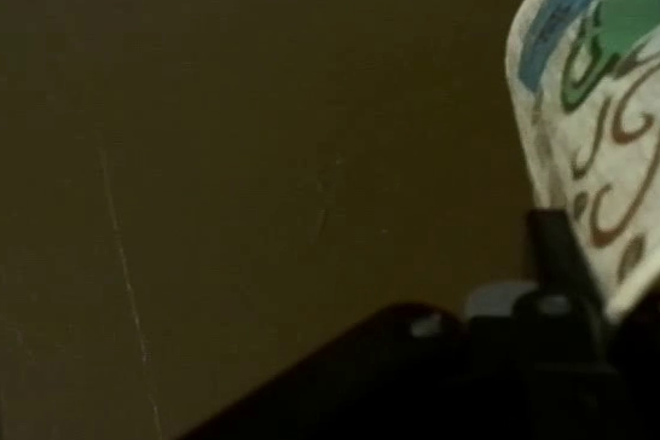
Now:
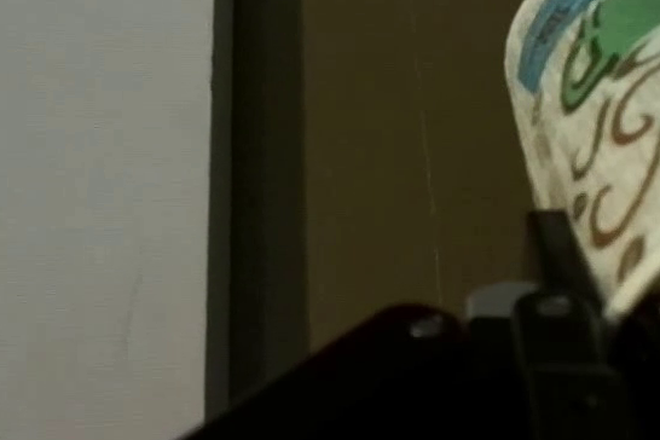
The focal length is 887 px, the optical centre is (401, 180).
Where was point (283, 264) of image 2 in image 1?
out of view
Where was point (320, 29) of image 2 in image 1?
out of view
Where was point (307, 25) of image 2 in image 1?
out of view
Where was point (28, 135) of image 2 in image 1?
out of view
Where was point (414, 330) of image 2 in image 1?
on the gripper
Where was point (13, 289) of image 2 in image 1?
out of view
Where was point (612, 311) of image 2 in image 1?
on the gripper
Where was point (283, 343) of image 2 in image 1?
out of view
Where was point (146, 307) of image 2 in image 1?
out of view
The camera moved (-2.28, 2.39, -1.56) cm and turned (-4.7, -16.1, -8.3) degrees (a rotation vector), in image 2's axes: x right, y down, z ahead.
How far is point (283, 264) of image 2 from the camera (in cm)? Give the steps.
In image 1: out of view, so can't triangulate
Estimated depth ≈ 41.9 cm
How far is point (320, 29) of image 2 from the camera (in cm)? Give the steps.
In image 1: out of view, so can't triangulate
Estimated depth ≈ 48.1 cm
